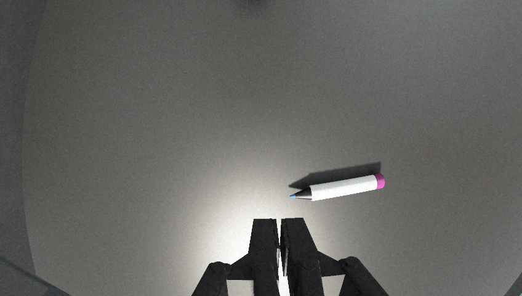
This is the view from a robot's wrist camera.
The off-center distance of the surface at x=376, y=208 from the gripper centerline is 4.9in to the right.
For a straight-on approach to the surface at x=101, y=73, shift the end effector 6.1in to the left and 2.9in up.
Measured from the fingertips, the marker at x=341, y=187 is 5.5in away.
The left/right displacement of the surface at x=220, y=158 relative to the tool tip is 1.7in to the left.
The surface at x=220, y=158 lies ahead of the gripper tips, along the gripper axis, by 4.9in.
